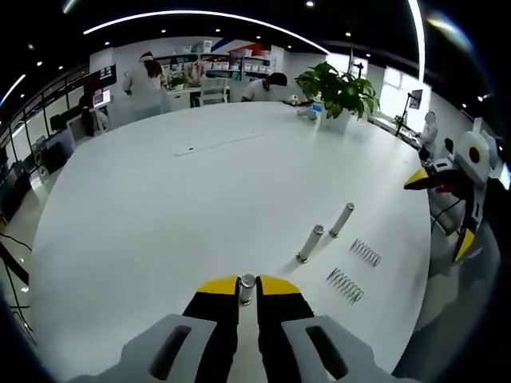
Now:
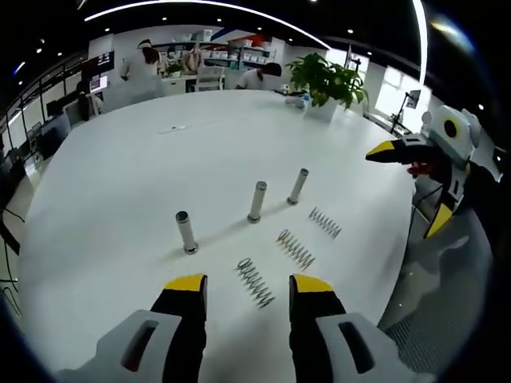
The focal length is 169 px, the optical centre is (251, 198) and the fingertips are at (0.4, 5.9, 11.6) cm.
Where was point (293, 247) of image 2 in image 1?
[342, 284]
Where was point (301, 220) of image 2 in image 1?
[344, 254]
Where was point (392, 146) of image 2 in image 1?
[426, 174]
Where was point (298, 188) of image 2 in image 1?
[341, 222]
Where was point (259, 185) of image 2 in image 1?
[318, 230]
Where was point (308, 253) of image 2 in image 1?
[356, 287]
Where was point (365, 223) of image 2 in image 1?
[396, 246]
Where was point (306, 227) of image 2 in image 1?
[350, 260]
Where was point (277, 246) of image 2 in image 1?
[328, 285]
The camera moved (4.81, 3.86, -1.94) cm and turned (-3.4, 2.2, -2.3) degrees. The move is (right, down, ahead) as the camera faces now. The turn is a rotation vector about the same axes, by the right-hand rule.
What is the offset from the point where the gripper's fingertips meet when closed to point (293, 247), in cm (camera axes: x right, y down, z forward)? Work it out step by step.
In image 1: (342, 284)
Lens distortion: too large to triangulate
Depth ~ 19.4 cm
Right of the camera ~ 5.0 cm
Down from the camera ~ 5.9 cm
From the fingertips = (right, down, depth) - fingertips = (5.0, 5.9, 19.4) - (0.4, 5.9, 11.6) = (4.6, 0.0, 7.8) cm
Between the fingers? no
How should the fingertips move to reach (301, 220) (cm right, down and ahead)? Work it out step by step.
In image 1: (344, 254)
Lens distortion: too large to triangulate
Depth ~ 22.7 cm
Right of the camera ~ 6.9 cm
Down from the camera ~ 3.0 cm
From the fingertips = (right, down, depth) - fingertips = (6.9, 3.0, 22.7) - (0.4, 5.9, 11.6) = (6.5, -2.9, 11.1) cm
Between the fingers? no
